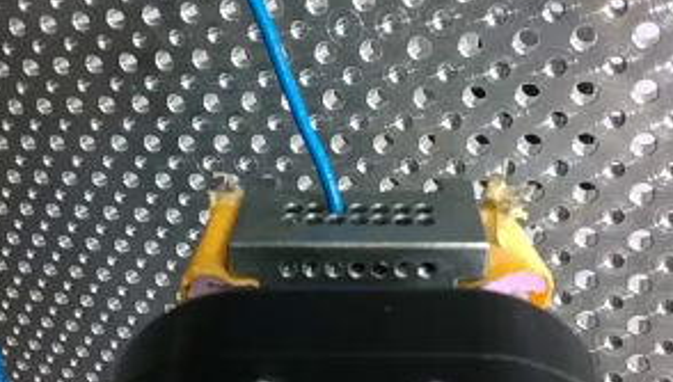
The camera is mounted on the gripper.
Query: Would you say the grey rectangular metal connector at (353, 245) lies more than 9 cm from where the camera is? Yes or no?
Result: yes
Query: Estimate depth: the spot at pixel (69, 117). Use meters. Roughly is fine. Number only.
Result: 0.35
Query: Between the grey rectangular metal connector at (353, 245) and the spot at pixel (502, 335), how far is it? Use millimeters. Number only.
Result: 38
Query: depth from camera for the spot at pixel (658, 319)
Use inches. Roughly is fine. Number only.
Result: 11
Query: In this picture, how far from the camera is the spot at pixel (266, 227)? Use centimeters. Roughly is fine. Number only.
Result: 12
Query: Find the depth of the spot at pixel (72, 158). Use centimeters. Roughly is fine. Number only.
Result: 36
